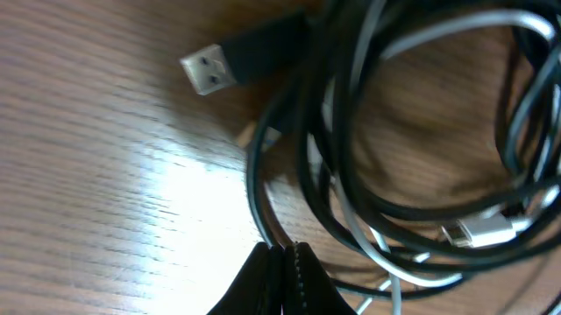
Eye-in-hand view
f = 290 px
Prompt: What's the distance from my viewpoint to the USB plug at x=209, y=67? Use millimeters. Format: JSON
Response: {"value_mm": 91}

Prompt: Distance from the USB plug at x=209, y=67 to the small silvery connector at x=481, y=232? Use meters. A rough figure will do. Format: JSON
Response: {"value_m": 0.11}

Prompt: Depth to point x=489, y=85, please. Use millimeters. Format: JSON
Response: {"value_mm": 104}

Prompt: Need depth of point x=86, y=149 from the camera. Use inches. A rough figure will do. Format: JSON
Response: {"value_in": 4}

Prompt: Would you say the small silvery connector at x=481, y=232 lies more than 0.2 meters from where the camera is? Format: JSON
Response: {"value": false}

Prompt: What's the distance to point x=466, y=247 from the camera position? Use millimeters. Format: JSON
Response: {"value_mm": 103}

